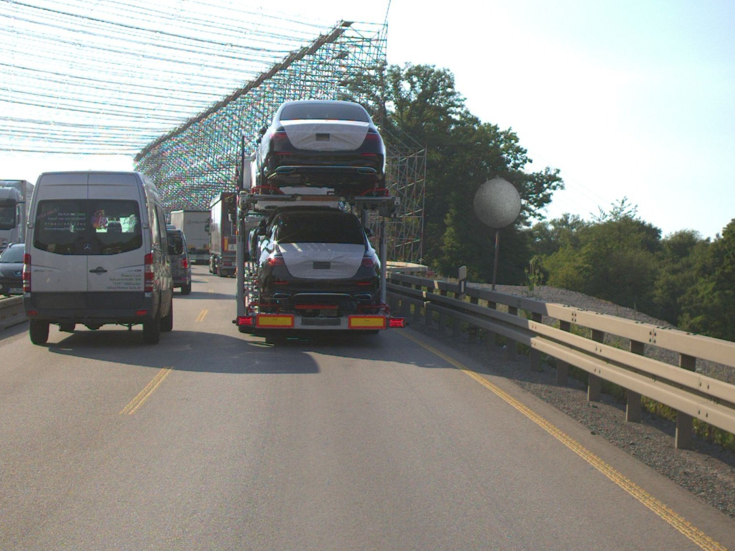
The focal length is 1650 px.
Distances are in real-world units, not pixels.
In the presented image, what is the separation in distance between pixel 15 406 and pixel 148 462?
4.14 meters

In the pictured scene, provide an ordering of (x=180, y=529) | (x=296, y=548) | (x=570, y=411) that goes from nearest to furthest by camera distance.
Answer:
(x=296, y=548)
(x=180, y=529)
(x=570, y=411)

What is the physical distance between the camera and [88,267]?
23.7 metres

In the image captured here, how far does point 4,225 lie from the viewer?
62717mm

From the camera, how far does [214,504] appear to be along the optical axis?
980cm

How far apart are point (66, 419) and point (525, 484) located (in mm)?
5013

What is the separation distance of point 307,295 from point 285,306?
803 mm

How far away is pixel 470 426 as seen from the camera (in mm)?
14271

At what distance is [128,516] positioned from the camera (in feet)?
30.7

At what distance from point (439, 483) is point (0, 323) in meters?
17.8

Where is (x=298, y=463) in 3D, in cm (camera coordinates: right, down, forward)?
(-48, 132, 1164)

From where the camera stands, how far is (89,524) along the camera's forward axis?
889 centimetres

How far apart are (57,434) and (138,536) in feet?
15.7

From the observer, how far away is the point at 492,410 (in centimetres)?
1559

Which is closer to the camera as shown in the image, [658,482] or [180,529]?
[180,529]

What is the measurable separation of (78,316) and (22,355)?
1645 mm

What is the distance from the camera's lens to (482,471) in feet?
37.1

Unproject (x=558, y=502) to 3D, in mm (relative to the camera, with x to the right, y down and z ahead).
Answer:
(1174, 1385, 10141)

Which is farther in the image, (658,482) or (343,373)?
(343,373)

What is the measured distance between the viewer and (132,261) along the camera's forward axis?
23753 millimetres

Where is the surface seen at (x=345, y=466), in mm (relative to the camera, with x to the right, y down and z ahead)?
(-155, 1329, 11529)

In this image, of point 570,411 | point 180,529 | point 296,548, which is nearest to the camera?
point 296,548

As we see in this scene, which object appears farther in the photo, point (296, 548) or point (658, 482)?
point (658, 482)
